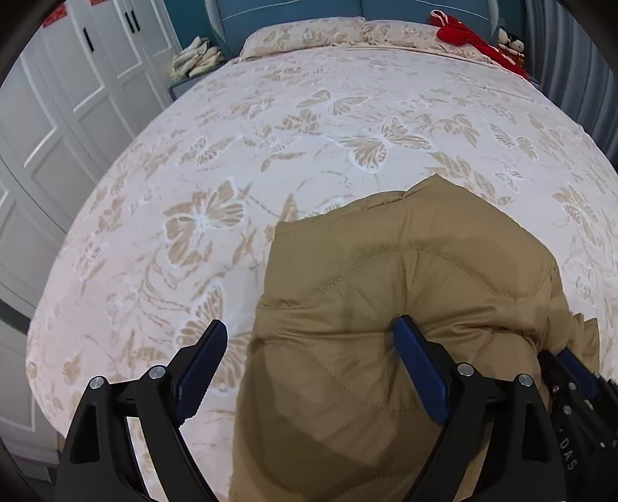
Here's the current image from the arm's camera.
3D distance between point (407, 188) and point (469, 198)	0.145 m
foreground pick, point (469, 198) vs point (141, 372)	point (469, 198)
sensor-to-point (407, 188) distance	0.253 m
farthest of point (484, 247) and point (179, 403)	point (484, 247)
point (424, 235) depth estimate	0.113 m
